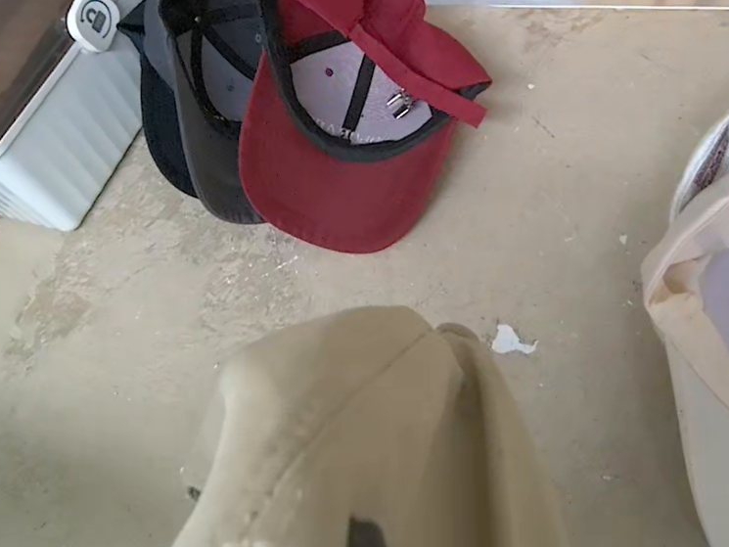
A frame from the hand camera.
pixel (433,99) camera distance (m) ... 0.535
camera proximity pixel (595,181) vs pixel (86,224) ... pixel (595,181)
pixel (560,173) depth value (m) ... 0.535
